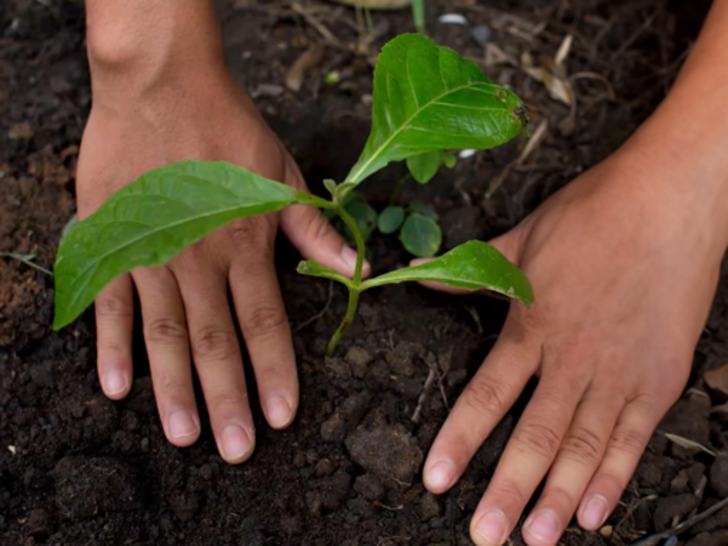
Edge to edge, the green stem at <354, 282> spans 0.4cm.
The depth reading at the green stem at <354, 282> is 51.6cm.
